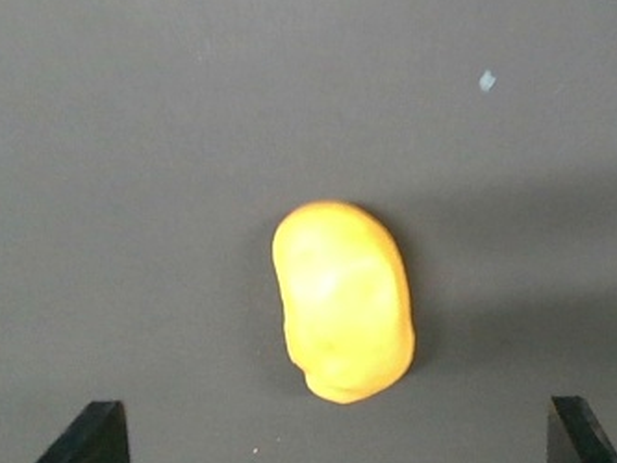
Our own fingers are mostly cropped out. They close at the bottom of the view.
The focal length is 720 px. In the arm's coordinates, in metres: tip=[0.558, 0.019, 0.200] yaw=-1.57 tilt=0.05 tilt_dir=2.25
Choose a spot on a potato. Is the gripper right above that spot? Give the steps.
Potato: at (343, 302)
Spot straight below the gripper: (375, 279)
Offset right in the image ≈ -0.014 m
Offset up in the image ≈ -0.009 m
Image right, in the arm's axes = (cos(yaw), sin(yaw)) = (cos(-1.57), sin(-1.57)) = (0.001, -1.000)
Image up, in the arm's axes = (-sin(yaw), cos(yaw)) = (1.000, 0.001)
Move = offset right × image right + offset up × image up = -0.014 × (0.001, -1.000) + (-0.009) × (1.000, 0.001) = (-0.009, 0.014) m
New position = tip + move = (0.558, 0.019) + (-0.009, 0.014) = (0.549, 0.033) m
Length of the move = √((-0.009)² + 0.014²) = 0.017 m
Lined up (within 0.02 m)? 0.017 < 0.02, so yes
